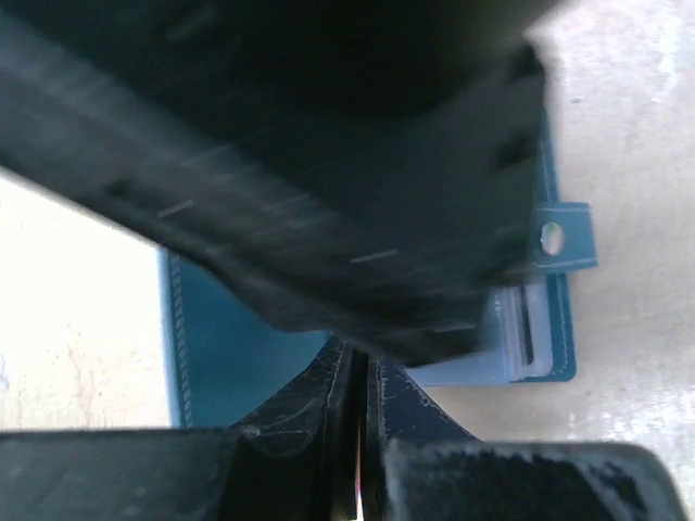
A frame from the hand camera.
Could you check which is nearer to the camera, the spot at (149, 253) or the spot at (675, 66)?
A. the spot at (675, 66)
B. the spot at (149, 253)
A
Depth to the spot at (661, 206), please.
A. 0.078 m
B. 0.160 m
C. 0.112 m
B
Ranking the spot at (662, 41) and the spot at (374, 398) by distance from the camera, which comes out farther?
A. the spot at (662, 41)
B. the spot at (374, 398)
A
Tell me how far it is between the spot at (662, 41) and the spot at (681, 269).
A. 0.058 m
B. 0.041 m
C. 0.083 m
C
distance from camera to the spot at (624, 386)?
A. 0.163 m
B. 0.090 m
A
From the camera, how far is the spot at (681, 269)?
A. 0.158 m
B. 0.087 m
A
